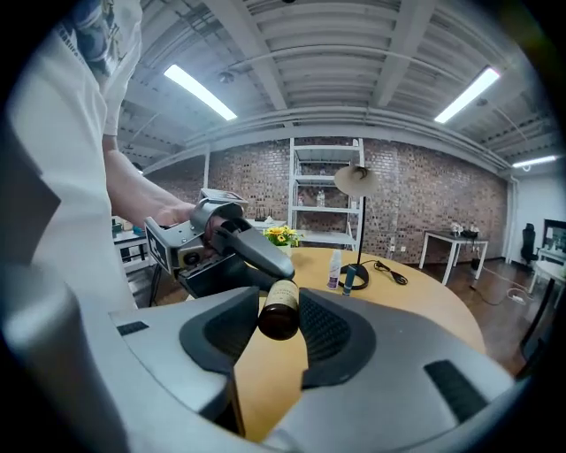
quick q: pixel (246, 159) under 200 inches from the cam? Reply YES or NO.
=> YES
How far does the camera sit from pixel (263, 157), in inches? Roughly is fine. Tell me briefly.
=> The camera is separated from pixel (263, 157) by 103 inches.
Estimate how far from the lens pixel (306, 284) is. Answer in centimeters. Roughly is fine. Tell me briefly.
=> The depth of pixel (306, 284) is 47 centimeters.
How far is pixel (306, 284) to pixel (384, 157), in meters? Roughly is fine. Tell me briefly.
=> From pixel (306, 284) to pixel (384, 157) it is 2.73 meters.
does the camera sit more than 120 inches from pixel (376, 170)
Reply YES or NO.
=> NO
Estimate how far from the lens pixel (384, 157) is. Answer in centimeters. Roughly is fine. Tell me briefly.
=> The distance from the camera to pixel (384, 157) is 195 centimeters.
